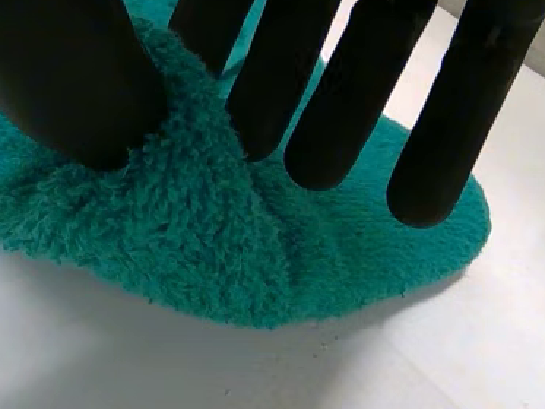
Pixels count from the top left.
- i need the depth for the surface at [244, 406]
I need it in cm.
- Approx. 15.3 centimetres
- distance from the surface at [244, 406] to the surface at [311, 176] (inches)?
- Approx. 2.5 inches
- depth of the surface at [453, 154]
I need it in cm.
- Approx. 12.4 centimetres
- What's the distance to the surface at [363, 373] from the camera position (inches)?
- Approx. 7.0 inches
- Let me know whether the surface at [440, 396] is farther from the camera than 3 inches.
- Yes
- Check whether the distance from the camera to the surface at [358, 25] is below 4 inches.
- No
